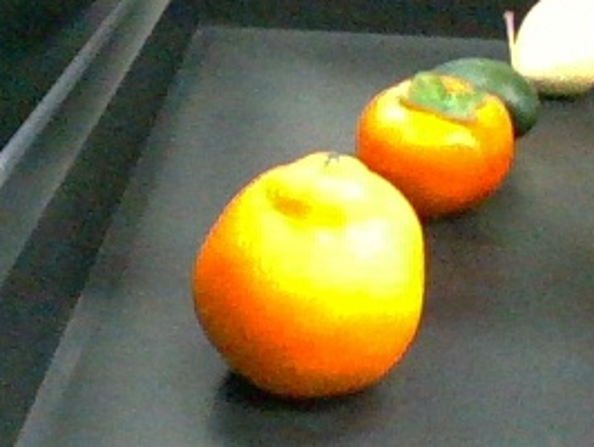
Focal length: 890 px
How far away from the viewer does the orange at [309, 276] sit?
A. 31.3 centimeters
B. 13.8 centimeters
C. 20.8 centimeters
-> A. 31.3 centimeters
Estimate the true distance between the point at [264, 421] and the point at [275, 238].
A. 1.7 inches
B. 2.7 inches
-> B. 2.7 inches
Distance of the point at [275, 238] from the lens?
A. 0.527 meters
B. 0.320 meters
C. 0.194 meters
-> B. 0.320 meters
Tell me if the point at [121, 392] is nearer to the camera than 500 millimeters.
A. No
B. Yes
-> B. Yes
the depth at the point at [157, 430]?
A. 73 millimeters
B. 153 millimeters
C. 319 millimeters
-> C. 319 millimeters
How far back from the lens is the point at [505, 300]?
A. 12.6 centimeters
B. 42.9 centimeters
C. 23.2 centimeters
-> B. 42.9 centimeters
